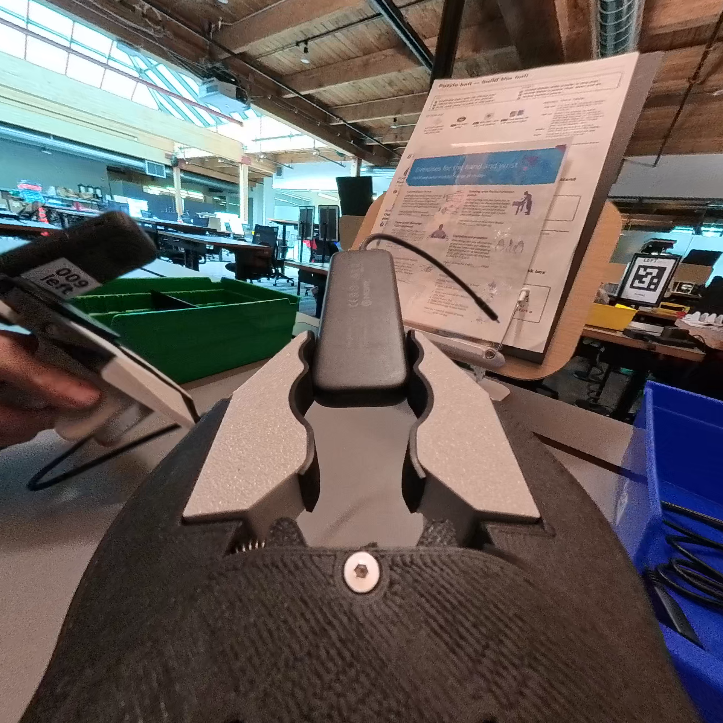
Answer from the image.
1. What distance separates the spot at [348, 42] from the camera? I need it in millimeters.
I'd estimate 4118 millimeters.
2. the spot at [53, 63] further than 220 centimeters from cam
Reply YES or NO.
YES
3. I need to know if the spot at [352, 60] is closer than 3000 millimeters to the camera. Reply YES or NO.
NO
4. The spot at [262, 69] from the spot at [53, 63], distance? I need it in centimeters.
Around 292.0 centimeters.
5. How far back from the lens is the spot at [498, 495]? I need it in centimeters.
Estimated at 6.5 centimeters.
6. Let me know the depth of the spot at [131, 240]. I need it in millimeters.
I'd say 239 millimeters.
